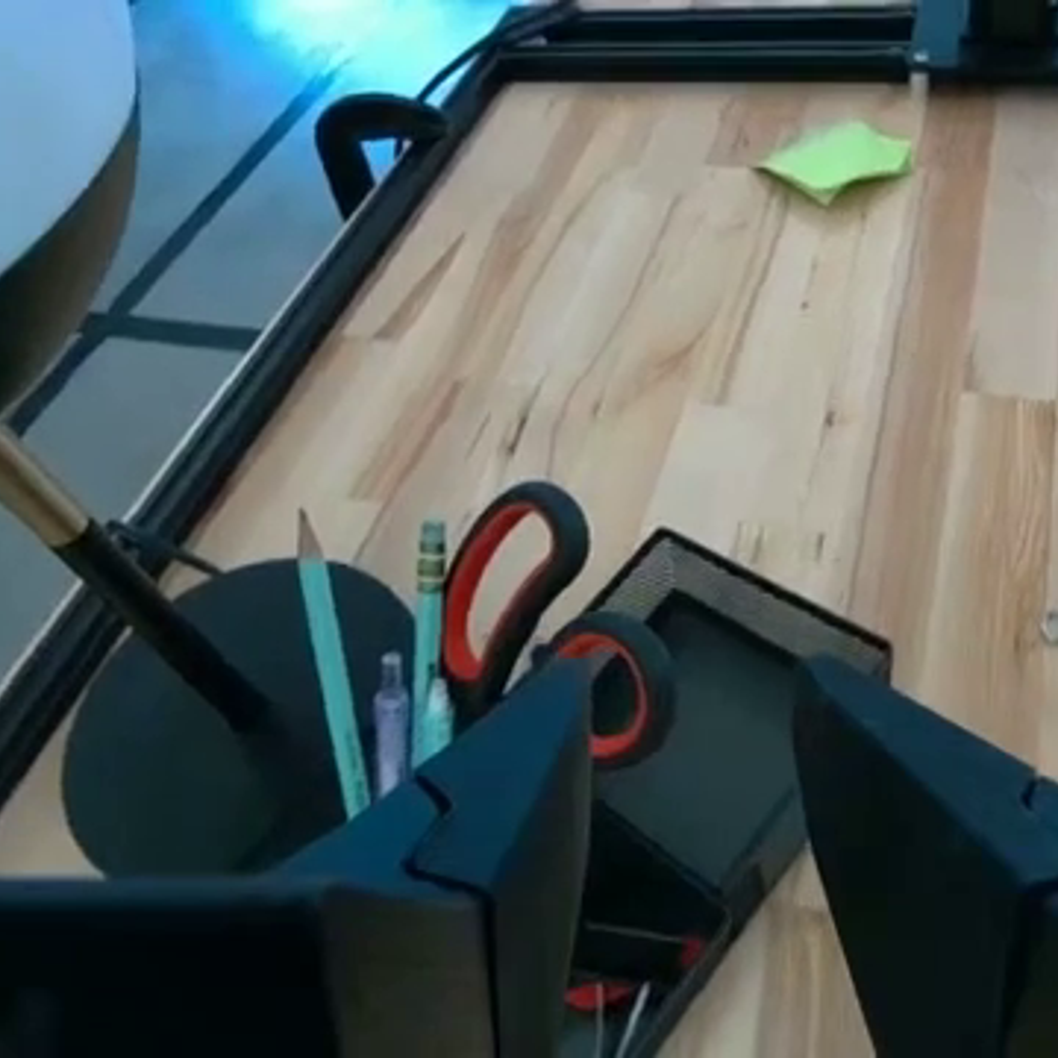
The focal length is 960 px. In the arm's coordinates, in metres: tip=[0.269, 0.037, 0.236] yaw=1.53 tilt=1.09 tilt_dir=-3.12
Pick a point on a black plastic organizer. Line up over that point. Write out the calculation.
Black plastic organizer: at (739, 706)
Where the gripper would land: below the picture
Error right in the picture ≈ 0.010 m
Error up in the picture ≈ 0.142 m
Picture right, in the arm's axes = (cos(yaw), sin(yaw)) = (cos(1.53), sin(1.53)) = (0.041, 0.999)
Picture up, in the arm's axes = (-sin(yaw), cos(yaw)) = (-0.999, 0.041)
Move = error right × picture right + error up × picture up = 0.010 × (0.041, 0.999) + 0.142 × (-0.999, 0.041) = (-0.141, 0.016) m
Target = tip + move = (0.269, 0.037) + (-0.141, 0.016) = (0.128, 0.053) m
Distance to move = √((-0.141)² + 0.016²) = 0.142 m
Lined up already (within 0.02 m)? 0.142 ≥ 0.02, so no
